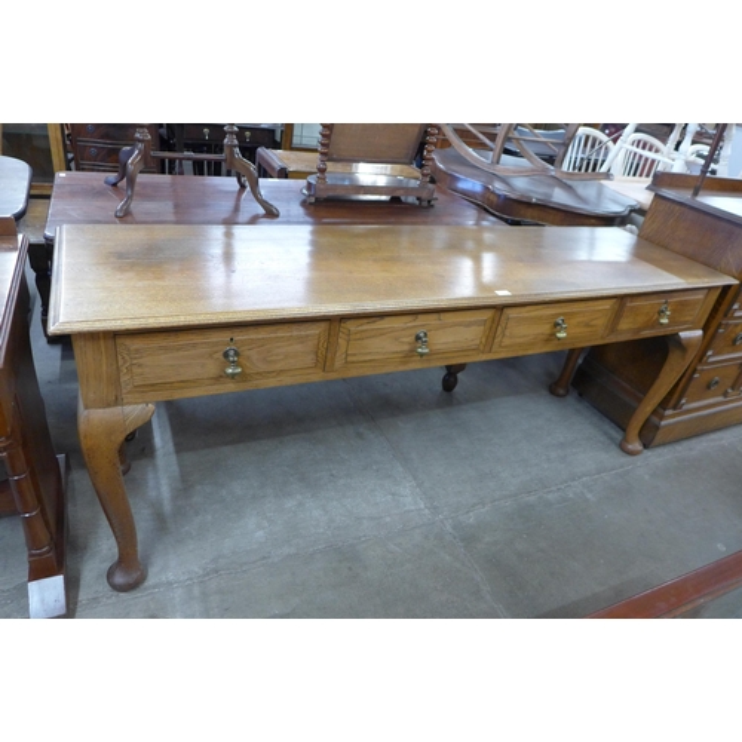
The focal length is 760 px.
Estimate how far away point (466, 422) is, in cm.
290.5
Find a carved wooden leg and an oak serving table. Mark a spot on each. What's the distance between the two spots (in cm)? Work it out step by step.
Carved wooden leg: at (112, 484), depth ≈ 184.8 cm
Oak serving table: at (346, 313), depth ≈ 183.7 cm
Offset across the image ≈ 70.8 cm
Depth offset = 184.8 − 183.7 = 1.1 cm
Distance = √(offset across the image² + depth offset²) = √(70.8² + 1.1²) = 70.8 cm
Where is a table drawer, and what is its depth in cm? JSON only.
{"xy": [211, 364], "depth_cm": 178.2}
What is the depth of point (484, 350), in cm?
210.4
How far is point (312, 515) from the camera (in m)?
2.35
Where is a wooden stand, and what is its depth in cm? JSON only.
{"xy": [147, 155], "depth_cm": 246.1}
